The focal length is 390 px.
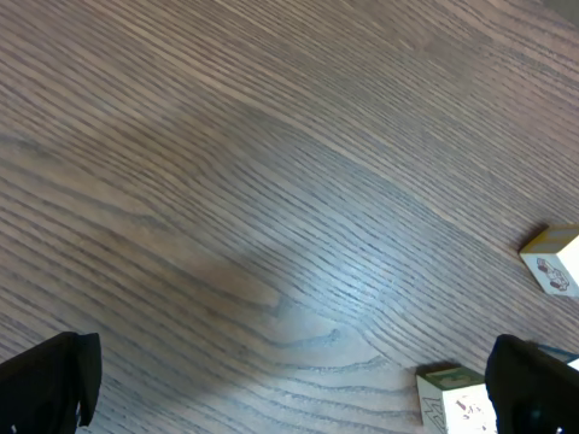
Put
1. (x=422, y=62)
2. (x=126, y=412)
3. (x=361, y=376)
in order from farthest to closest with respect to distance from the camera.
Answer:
(x=422, y=62)
(x=361, y=376)
(x=126, y=412)

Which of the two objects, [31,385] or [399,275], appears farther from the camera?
[399,275]

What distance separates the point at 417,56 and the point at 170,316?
0.215 m

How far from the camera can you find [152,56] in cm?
22.0

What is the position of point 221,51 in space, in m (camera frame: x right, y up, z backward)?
(-0.040, 0.097, -0.227)

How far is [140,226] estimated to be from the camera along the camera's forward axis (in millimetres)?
210

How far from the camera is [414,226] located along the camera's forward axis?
0.773 feet

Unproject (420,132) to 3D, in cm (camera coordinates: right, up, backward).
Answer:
(8.0, 5.2, -24.2)

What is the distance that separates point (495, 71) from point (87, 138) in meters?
0.253

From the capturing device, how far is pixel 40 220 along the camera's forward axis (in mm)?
202

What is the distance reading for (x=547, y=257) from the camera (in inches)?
8.82

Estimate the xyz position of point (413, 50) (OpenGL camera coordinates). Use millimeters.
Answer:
(77, 105, -247)

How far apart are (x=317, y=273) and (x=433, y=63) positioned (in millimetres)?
151

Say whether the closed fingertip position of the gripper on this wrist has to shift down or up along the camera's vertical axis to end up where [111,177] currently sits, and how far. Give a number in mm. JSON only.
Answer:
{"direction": "up", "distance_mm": 55}

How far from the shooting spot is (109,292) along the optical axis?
0.669 feet

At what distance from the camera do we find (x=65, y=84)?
211mm

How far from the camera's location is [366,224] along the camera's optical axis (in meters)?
0.231

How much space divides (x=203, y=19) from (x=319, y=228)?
0.457 ft

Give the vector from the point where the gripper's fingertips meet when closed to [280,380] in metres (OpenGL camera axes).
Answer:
(-0.002, -0.056, -0.119)

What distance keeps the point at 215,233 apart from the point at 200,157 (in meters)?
0.043

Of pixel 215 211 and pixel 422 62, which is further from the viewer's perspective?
pixel 422 62

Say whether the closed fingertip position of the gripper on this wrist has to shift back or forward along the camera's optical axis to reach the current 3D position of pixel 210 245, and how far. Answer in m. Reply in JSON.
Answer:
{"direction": "forward", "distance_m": 0.120}

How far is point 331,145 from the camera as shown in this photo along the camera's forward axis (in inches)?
9.14

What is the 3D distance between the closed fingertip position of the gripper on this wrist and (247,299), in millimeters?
122

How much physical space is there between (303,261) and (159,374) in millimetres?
98

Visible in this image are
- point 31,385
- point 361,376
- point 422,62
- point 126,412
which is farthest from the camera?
point 422,62

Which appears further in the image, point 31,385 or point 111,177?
point 111,177
